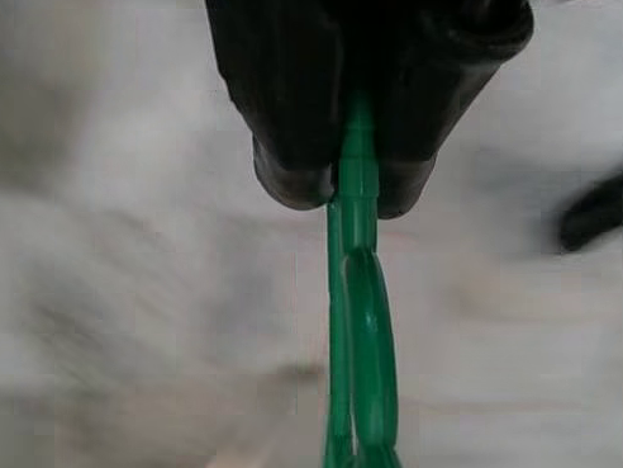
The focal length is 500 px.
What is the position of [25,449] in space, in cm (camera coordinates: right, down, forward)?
(-50.5, 38.1, 86.5)

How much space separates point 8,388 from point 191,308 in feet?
1.223

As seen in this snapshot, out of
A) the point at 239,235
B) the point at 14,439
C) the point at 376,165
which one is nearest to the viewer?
the point at 376,165

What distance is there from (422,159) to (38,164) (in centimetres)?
81.1

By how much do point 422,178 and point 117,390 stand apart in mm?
853

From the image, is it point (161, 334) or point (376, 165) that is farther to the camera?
point (161, 334)

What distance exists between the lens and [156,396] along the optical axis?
0.816 metres

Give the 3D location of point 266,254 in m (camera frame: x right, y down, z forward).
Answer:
(-0.064, 0.029, 0.716)

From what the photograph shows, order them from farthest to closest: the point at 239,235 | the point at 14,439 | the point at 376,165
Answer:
the point at 14,439, the point at 239,235, the point at 376,165

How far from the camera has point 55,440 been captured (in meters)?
0.855

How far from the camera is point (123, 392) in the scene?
820 mm

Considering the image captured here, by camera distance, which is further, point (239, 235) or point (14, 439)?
point (14, 439)

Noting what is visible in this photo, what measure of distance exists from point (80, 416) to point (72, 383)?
0.063 meters

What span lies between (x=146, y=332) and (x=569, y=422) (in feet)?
2.232

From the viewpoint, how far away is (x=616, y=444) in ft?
2.616

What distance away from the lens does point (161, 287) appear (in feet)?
2.496

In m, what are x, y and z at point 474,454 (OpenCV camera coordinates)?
(0.262, 0.355, 0.808)

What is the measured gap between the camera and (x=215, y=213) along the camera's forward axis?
0.706 m

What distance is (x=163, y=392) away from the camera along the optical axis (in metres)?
0.814

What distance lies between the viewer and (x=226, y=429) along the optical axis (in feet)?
2.694

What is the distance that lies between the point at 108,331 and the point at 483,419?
0.610 metres

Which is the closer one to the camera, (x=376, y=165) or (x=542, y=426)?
(x=376, y=165)

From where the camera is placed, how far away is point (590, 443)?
2.617 ft
